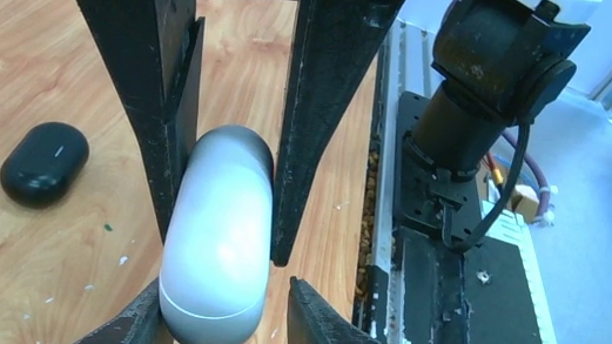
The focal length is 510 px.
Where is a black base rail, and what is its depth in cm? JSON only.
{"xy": [445, 296], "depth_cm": 33.4}
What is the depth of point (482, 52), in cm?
34.3
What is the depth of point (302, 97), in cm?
10.9
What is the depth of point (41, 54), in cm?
39.9
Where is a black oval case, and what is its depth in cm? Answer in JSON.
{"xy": [46, 163], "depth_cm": 28.9}
